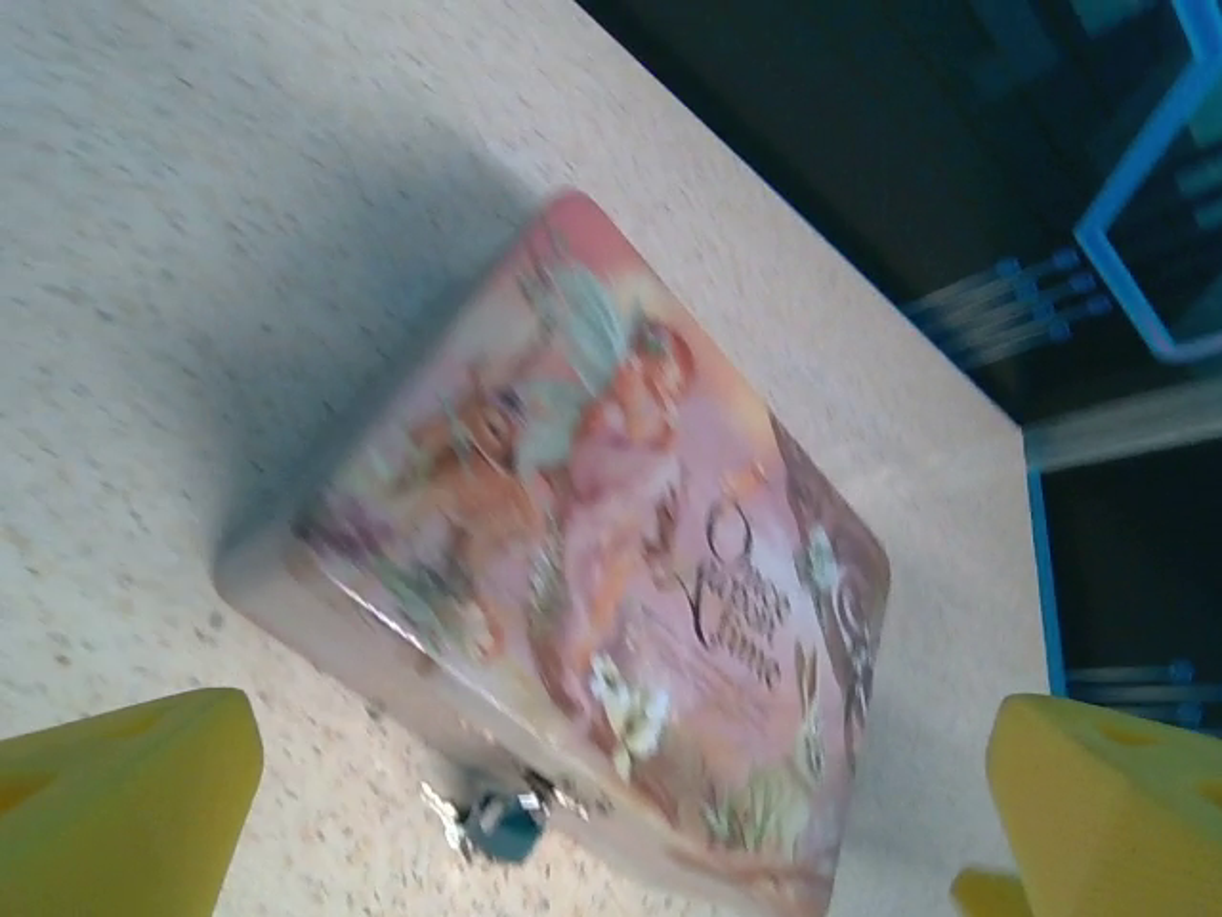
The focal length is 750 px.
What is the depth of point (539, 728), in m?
0.21
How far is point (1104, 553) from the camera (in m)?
0.76
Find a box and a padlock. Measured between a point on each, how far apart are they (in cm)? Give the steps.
Box: at (631, 574), depth ≈ 25.2 cm
Padlock: at (506, 826), depth ≈ 25.8 cm
Gap in the image plane ≈ 9.9 cm
Depth gap = 25.8 − 25.2 = 0.6 cm
Straight-line distance = √(gap in the image plane² + depth gap²) = √(9.9² + 0.6²) = 9.9 cm
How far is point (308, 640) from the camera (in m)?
0.23
